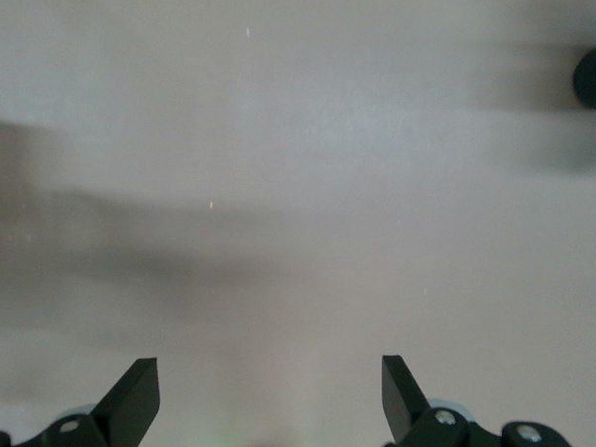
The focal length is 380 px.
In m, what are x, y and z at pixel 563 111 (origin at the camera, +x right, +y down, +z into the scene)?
(0.422, -0.178, 0.601)

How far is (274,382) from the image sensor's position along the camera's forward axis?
0.681 m

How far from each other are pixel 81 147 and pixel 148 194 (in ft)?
0.426

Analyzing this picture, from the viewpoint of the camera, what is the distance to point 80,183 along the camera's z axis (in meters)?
0.619

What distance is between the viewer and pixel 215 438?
701 millimetres

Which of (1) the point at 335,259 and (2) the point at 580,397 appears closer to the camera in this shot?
(1) the point at 335,259

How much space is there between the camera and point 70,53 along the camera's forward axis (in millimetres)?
584

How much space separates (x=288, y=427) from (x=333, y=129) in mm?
540

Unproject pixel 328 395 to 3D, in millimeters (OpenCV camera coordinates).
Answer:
(55, 311, 685)

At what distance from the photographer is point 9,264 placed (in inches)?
25.27

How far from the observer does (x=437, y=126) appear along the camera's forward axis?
60.5cm

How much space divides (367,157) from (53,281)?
1.882ft

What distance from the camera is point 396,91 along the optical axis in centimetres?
59.6

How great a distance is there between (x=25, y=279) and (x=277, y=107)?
1.713 feet

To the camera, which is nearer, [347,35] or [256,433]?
[347,35]

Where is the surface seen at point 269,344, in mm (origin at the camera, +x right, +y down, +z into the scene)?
(-50, 213, 668)

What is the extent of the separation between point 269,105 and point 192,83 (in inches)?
4.91

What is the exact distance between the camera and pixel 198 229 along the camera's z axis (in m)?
0.633

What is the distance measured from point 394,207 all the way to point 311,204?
0.136 m

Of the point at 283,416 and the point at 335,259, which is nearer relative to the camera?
the point at 335,259

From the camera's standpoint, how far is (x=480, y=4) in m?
0.573
